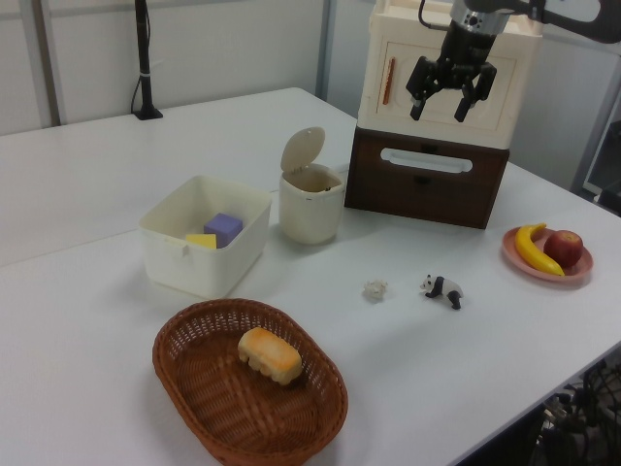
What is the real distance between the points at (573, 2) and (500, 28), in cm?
24.5
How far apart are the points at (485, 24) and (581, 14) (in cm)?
24.2
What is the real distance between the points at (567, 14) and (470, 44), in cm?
24.9
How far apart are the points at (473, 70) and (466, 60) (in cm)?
5.1
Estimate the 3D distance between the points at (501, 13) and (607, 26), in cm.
17.4
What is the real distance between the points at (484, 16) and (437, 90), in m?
0.137
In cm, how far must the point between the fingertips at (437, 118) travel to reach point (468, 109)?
5.5
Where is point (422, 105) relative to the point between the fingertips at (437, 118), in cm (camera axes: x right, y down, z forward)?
-3.4, -1.4, -4.5
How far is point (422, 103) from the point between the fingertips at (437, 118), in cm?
6.0
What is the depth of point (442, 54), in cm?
94.5
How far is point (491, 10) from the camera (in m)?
0.753
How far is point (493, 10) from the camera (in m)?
0.754
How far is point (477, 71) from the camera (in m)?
0.976
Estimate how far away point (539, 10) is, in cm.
69.2
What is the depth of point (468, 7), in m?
0.787
